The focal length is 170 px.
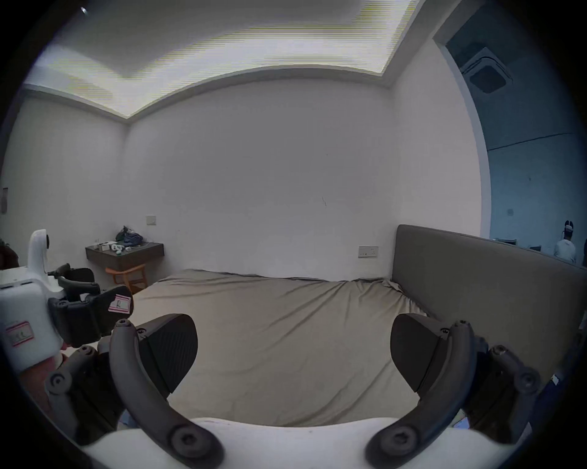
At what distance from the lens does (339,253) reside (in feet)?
4.588

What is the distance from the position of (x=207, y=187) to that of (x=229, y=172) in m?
0.244

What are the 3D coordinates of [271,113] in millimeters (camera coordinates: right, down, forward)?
(-187, -1062, 1274)

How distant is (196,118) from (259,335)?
1.918 m

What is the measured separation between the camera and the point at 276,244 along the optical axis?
4.674ft

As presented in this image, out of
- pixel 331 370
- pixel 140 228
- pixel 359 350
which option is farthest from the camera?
pixel 140 228

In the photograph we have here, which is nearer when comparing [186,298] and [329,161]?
[186,298]

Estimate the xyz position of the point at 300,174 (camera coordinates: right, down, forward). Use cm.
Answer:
(5.6, -48.1, 133.6)

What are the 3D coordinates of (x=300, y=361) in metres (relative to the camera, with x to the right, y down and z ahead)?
(0.030, 0.497, 0.563)

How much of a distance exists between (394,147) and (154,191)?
2418mm

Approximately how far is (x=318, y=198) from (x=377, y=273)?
0.839m

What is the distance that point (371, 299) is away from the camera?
1.060 meters

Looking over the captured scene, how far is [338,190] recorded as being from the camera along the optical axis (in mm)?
1330

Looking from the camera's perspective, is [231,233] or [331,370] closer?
[331,370]

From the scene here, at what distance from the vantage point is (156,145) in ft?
4.515

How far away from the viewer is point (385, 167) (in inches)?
50.03

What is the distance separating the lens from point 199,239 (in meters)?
1.474

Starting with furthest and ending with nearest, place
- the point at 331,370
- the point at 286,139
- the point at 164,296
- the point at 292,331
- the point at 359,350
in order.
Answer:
1. the point at 286,139
2. the point at 164,296
3. the point at 292,331
4. the point at 359,350
5. the point at 331,370

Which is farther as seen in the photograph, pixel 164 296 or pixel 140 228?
pixel 140 228

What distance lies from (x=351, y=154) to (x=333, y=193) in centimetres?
37.2

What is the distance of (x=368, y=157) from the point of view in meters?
1.272

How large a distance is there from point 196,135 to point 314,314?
1814 millimetres

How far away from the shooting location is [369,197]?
131.8cm
